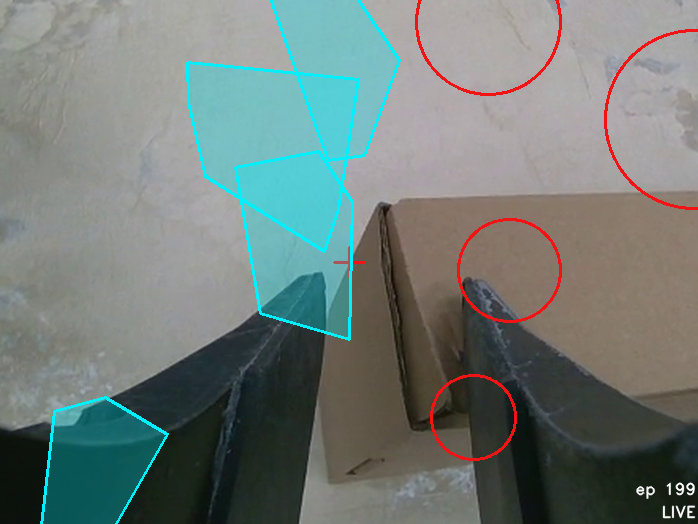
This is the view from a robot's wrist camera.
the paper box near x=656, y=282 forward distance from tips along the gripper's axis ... 0.015 m
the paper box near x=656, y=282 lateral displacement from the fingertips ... 0.073 m to the right
